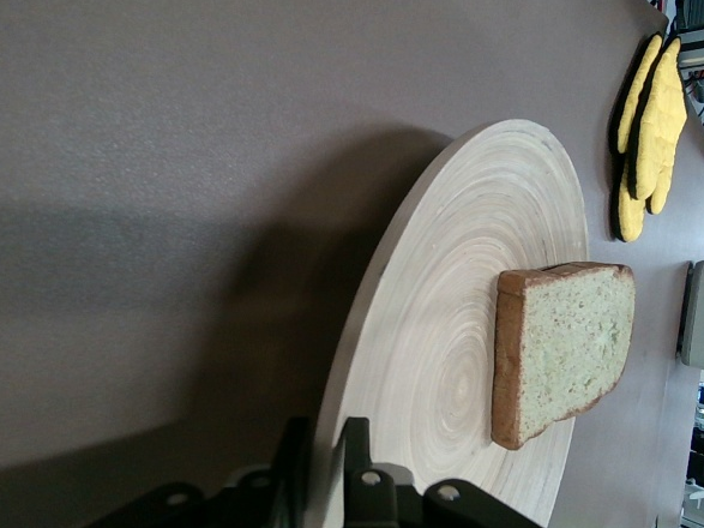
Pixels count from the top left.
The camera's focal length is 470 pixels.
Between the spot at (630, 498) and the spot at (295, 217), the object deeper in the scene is the spot at (630, 498).
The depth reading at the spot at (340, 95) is 19.8 centimetres.
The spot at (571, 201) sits 29.7 centimetres from the camera.
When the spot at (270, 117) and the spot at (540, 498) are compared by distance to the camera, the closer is the spot at (270, 117).
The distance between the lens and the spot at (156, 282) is 14.8 centimetres.
